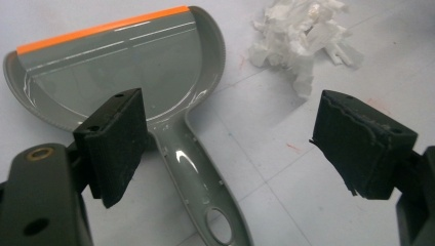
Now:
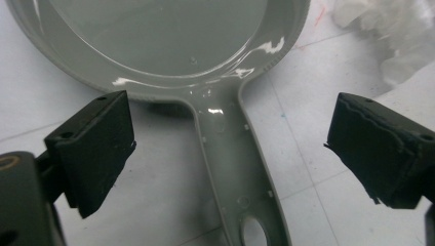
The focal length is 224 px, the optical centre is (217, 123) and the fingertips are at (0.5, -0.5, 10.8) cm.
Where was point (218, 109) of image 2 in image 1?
[175, 135]
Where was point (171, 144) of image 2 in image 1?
[145, 172]
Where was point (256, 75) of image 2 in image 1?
[198, 102]
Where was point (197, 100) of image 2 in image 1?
[159, 134]
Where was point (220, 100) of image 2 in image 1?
[175, 129]
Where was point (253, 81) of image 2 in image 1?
[200, 111]
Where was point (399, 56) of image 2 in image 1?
[300, 77]
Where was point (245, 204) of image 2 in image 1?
[207, 200]
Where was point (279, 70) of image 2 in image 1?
[219, 102]
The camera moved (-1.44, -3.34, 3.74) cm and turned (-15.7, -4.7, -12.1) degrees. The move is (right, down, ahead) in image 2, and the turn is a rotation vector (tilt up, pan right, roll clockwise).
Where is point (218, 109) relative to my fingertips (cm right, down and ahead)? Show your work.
Match in image 1: (175, 135)
Lens distortion: small
With the camera's turn undone = (175, 135) rotated by (15.7, 4.7, 12.1) degrees = (198, 66)
Disparity in y = 66 − 109 = -43 px
Pixels from centre = 66 − 123 = -57 px
Depth = (focal length × move down − pixels from centre × move ahead) ÷ disparity = (224 × (-3.34) − (-57) × 3.74) ÷ (-43) = (-748.16 − (-213.18)) ÷ (-43) = -534.98 ÷ (-43) = 12.4 cm
Right of the camera = (x − centre x) × depth ÷ focal length = (218 − 217) × 12.4 ÷ 224 = 0.1 cm
Down from the camera = (y − centre y) × depth ÷ focal length = (109 − 123) × 12.4 ÷ 224 = -0.8 cm
From the fingertips = (right, down, depth) − fingertips = (0.1, -0.8, 12.4) − (0.5, -0.5, 10.8) = (-0.4, -0.3, 1.6) cm
Would the fingertips close on that exact spot? no
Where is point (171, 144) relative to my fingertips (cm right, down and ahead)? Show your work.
Match in image 1: (145, 172)
Lens distortion: small
With the camera's turn undone = (145, 172) rotated by (15.7, 4.7, 12.1) degrees = (164, 96)
Disparity in y = 96 − 144 = -48 px
Pixels from centre = 96 − 123 = -27 px
Depth = (focal length × move down − pixels from centre × move ahead) ÷ disparity = (224 × (-3.34) − (-27) × 3.74) ÷ (-48) = (-748.16 − (-100.98)) ÷ (-48) = -647.18 ÷ (-48) = 13.5 cm
Right of the camera = (x − centre x) × depth ÷ focal length = (171 − 217) × 13.5 ÷ 224 = -2.8 cm
Down from the camera = (y − centre y) × depth ÷ focal length = (144 − 123) × 13.5 ÷ 224 = 1.3 cm
From the fingertips = (right, down, depth) − fingertips = (-2.8, 1.3, 13.5) − (0.5, -0.5, 10.8) = (-3.3, 1.8, 2.7) cm
Would the fingertips close on that exact spot? no
